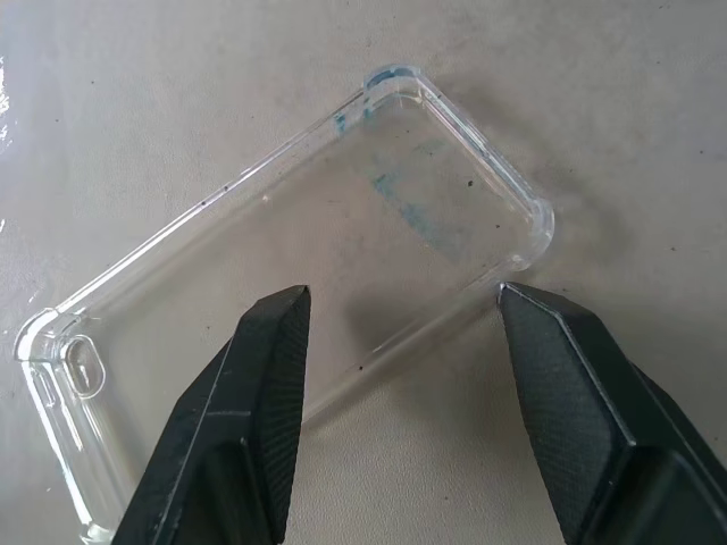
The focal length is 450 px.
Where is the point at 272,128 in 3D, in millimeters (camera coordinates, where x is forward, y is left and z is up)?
(124, 25, 40)

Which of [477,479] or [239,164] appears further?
[239,164]

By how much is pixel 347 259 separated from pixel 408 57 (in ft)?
0.192

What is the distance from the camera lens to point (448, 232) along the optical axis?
109 mm

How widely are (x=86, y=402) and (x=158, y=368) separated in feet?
0.070

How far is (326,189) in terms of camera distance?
0.117 metres

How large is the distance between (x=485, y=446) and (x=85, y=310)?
0.107 metres

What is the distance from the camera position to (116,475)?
0.351ft

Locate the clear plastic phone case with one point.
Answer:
[283, 284]

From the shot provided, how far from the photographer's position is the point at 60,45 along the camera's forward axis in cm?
14.7

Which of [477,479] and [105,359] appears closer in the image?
[477,479]

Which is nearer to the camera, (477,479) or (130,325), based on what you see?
(477,479)

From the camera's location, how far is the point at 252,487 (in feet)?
0.207

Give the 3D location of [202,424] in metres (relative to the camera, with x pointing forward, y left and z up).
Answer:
(0.062, 0.022, -0.021)

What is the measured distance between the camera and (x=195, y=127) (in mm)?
128

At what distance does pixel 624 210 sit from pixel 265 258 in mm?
86

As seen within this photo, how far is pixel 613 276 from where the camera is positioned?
9.7 centimetres

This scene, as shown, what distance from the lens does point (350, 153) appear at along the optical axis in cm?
11.9
